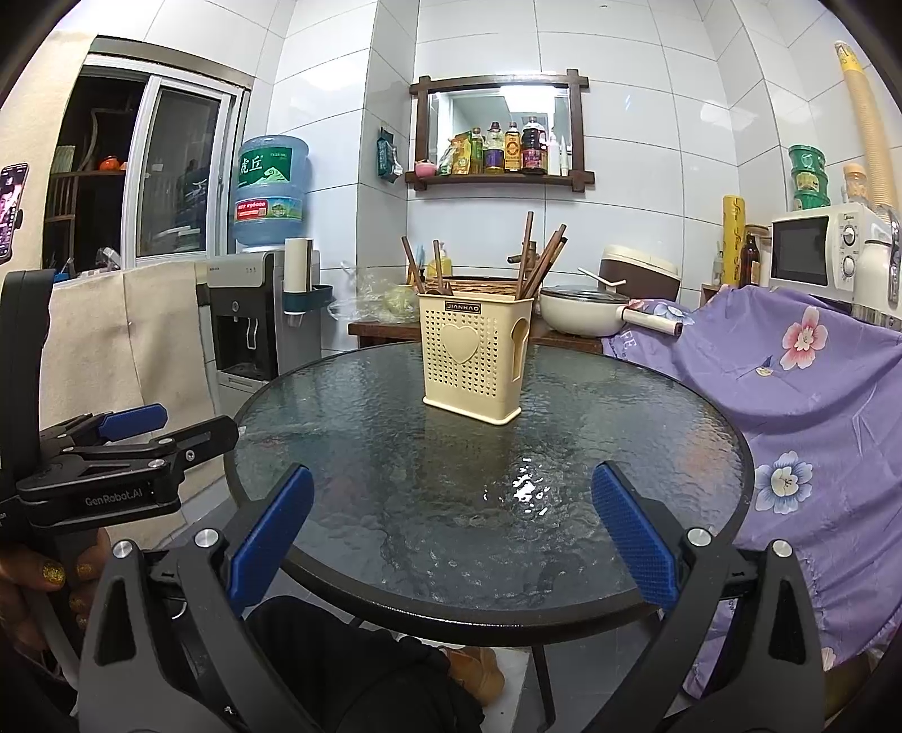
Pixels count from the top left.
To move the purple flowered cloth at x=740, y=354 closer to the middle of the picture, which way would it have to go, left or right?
Left
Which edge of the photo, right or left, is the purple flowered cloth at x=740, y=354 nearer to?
Right
